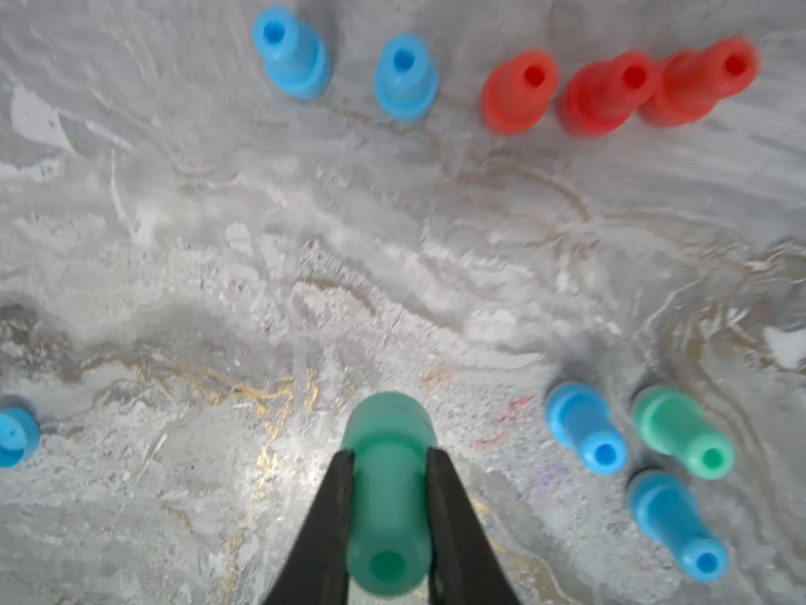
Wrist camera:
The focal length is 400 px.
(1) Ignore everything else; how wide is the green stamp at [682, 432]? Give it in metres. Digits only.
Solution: 0.02
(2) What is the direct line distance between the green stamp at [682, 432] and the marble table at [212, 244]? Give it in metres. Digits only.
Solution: 0.21
